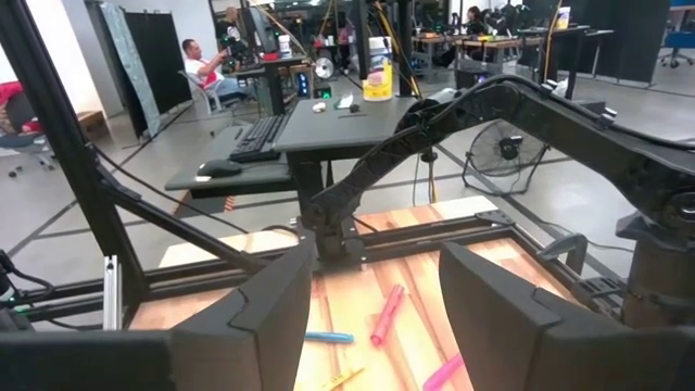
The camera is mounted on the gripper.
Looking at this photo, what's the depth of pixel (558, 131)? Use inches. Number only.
13.9
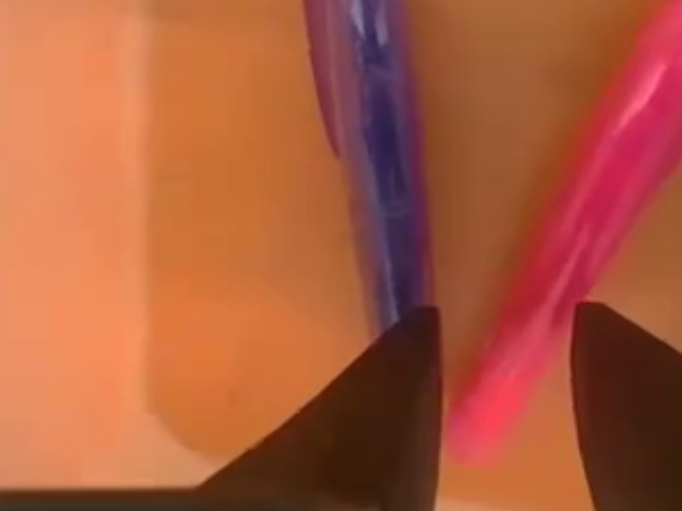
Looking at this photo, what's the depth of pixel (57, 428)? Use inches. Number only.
6.1
